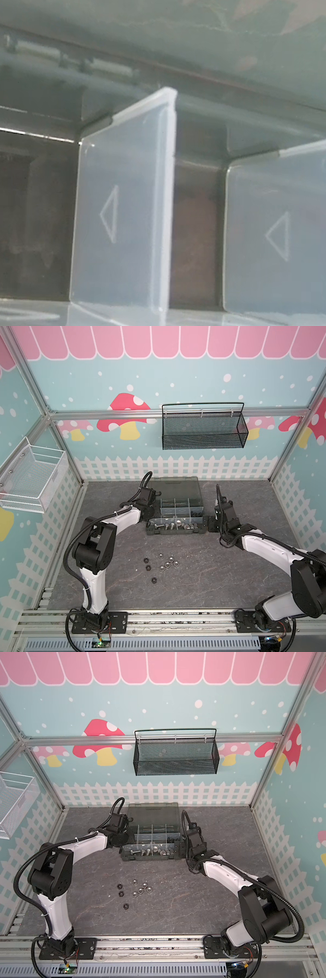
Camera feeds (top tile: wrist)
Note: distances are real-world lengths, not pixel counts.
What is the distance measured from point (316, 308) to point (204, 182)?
61 millimetres

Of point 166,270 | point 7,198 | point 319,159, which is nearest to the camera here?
point 166,270

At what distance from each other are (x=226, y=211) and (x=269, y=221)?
0.02 metres

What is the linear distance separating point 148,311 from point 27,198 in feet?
0.21

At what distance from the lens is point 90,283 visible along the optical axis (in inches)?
5.28

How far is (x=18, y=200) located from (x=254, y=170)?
0.321ft

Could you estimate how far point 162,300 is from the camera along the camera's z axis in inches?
4.12

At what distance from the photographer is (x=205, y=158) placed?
0.19 metres

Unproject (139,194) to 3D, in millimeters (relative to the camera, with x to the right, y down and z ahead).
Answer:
(-7, 8, 118)

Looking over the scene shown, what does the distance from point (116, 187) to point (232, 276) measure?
8.1 centimetres

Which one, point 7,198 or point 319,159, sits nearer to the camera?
point 7,198

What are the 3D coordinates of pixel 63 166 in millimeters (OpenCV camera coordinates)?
(-38, 1, 153)

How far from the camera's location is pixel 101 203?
136 millimetres

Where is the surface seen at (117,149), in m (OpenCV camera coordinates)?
(-0.015, -0.004, 0.131)

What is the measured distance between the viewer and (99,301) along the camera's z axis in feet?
0.42

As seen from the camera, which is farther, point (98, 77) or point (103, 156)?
point (103, 156)

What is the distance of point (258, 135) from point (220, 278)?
0.205 feet

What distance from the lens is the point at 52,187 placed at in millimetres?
150

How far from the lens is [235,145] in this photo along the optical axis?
0.17 m

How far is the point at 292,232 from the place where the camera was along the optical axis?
0.559 feet

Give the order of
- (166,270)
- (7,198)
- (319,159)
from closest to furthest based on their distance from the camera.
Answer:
(166,270), (7,198), (319,159)

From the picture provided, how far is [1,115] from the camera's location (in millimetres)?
134
